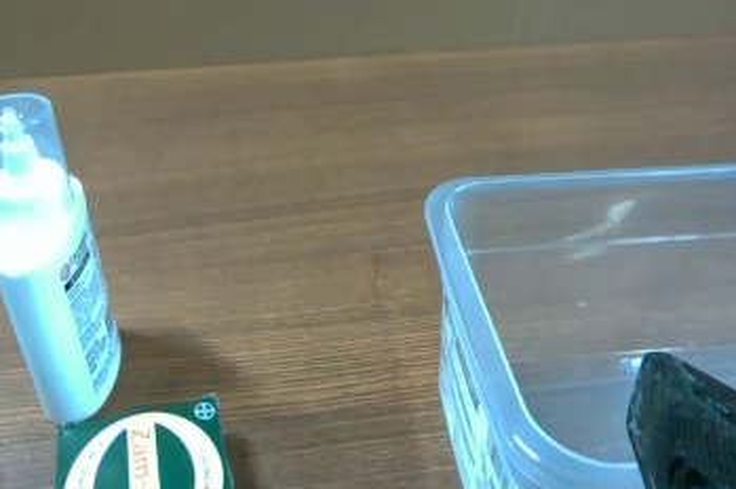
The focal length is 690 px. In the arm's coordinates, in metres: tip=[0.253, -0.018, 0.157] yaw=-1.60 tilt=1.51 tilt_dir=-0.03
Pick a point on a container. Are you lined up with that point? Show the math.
Container: at (732, 266)
Where the gripper would land, going straight down: below the image
Offset right in the image ≈ 0.187 m
Offset up in the image ≈ 0.170 m
Image right, in the arm's axes = (cos(yaw), sin(yaw)) = (cos(-1.60), sin(-1.60)) = (-0.029, -1.000)
Image up, in the arm's axes = (-sin(yaw), cos(yaw)) = (1.000, -0.029)
Move = offset right × image right + offset up × image up = 0.187 × (-0.029, -1.000) + 0.170 × (1.000, -0.029) = (0.165, -0.192) m
New position = tip + move = (0.253, -0.018) + (0.165, -0.192) = (0.418, -0.210) m
Distance to move = √(0.165² + (-0.192)²) = 0.253 m
Lined up (within 0.02 m)? 0.253 ≥ 0.02, so no
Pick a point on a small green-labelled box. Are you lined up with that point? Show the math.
Small green-labelled box: at (142, 468)
Where the gripper would land, going straight down: below the image
Offset right in the image ≈ -0.061 m
Offset up in the image ≈ 0.086 m
Image right, in the arm's axes = (cos(yaw), sin(yaw)) = (cos(-1.60), sin(-1.60)) = (-0.029, -1.000)
Image up, in the arm's axes = (-sin(yaw), cos(yaw)) = (1.000, -0.029)
Move = offset right × image right + offset up × image up = -0.061 × (-0.029, -1.000) + 0.086 × (1.000, -0.029) = (0.088, 0.059) m
New position = tip + move = (0.253, -0.018) + (0.088, 0.059) = (0.341, 0.041) m
Distance to move = √(0.088² + 0.059²) = 0.106 m
Lined up (within 0.02 m)? 0.106 ≥ 0.02, so no
